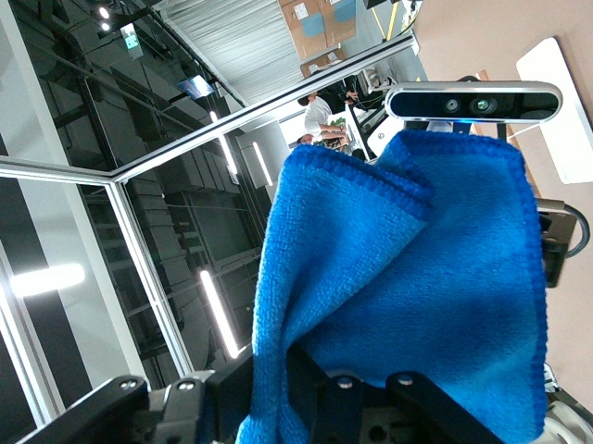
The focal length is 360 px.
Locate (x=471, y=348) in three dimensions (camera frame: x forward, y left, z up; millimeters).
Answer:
(149, -72, -52)

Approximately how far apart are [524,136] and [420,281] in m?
0.738

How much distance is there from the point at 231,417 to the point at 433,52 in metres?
1.181

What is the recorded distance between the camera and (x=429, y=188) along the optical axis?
5.67 inches

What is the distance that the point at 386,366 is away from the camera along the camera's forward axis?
0.492ft

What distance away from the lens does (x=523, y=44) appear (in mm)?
639

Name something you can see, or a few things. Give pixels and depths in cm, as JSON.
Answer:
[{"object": "cloth", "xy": [435, 277], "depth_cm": 15.0}]

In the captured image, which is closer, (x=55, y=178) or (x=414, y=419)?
(x=414, y=419)

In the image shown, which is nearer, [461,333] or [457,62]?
[461,333]

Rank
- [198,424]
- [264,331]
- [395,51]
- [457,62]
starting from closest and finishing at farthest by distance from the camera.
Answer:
[198,424] < [264,331] < [457,62] < [395,51]

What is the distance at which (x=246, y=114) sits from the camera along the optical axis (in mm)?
1221

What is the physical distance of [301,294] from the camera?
0.483 ft

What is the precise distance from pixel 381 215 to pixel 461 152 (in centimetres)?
4.6

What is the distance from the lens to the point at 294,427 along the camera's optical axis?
0.290 ft

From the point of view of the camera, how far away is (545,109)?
24.0cm

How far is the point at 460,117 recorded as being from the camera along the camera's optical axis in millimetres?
252

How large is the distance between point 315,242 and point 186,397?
7.2 centimetres

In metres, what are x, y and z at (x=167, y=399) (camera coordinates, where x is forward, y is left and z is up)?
(0.101, 0.037, -0.050)
